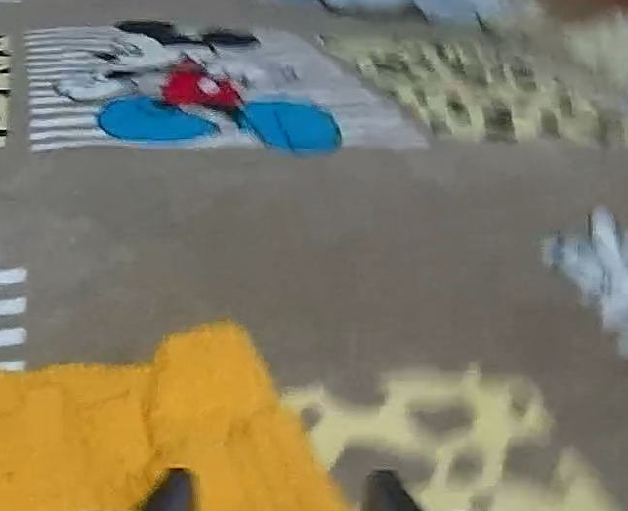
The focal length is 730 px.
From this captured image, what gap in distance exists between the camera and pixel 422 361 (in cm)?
34.6

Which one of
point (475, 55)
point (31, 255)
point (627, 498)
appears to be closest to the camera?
point (627, 498)

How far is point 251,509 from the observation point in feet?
0.732

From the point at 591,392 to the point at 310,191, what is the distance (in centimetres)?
22.4

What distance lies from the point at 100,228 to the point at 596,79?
0.700 m

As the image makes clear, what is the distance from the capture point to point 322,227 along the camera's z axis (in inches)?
17.40

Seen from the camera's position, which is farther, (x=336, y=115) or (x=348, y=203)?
(x=336, y=115)

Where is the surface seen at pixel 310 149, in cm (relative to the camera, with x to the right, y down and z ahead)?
(-0.3, -7.9, 53.6)

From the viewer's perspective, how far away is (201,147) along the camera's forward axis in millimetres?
518

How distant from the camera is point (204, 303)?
14.14 inches

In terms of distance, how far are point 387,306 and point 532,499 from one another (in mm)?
136

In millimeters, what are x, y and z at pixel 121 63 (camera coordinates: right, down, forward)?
(-185, -190, 674)

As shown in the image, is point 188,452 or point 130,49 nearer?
point 188,452

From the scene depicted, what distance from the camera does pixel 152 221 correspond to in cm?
41.9

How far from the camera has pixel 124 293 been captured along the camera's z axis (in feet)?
1.164

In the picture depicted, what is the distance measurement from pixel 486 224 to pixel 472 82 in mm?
327

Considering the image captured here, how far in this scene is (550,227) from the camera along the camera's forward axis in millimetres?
487

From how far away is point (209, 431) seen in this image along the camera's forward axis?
254mm

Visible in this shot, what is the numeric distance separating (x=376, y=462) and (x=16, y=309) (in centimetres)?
18.5

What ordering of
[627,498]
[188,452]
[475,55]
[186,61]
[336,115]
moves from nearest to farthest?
1. [188,452]
2. [627,498]
3. [336,115]
4. [186,61]
5. [475,55]

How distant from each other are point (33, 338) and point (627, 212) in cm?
43.7

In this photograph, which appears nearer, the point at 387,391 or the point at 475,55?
the point at 387,391

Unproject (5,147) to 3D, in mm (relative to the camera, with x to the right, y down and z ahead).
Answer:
(-218, -80, 481)
